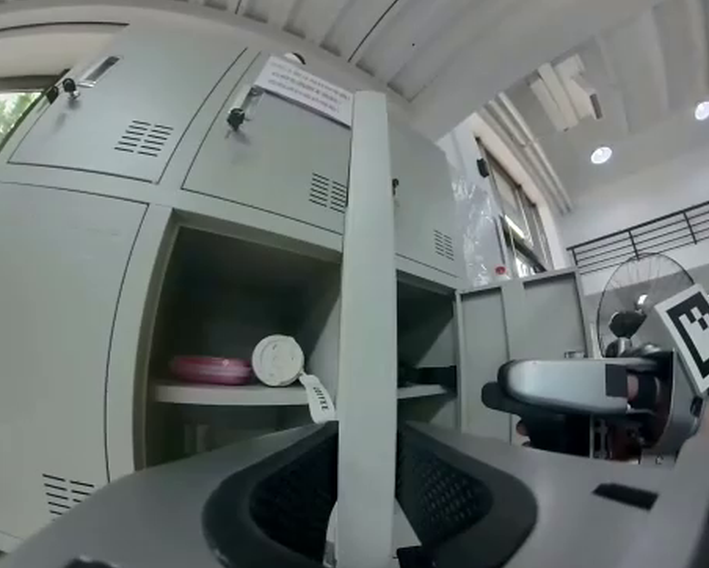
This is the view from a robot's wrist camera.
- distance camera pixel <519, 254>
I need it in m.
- 2.935 m
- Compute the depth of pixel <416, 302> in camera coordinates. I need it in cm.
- 60.0 cm
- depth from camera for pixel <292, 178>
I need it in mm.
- 353 mm
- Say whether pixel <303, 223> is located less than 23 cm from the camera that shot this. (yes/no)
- no
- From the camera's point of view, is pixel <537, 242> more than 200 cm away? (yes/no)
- yes
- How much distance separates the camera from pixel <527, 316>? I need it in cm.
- 39.3 cm
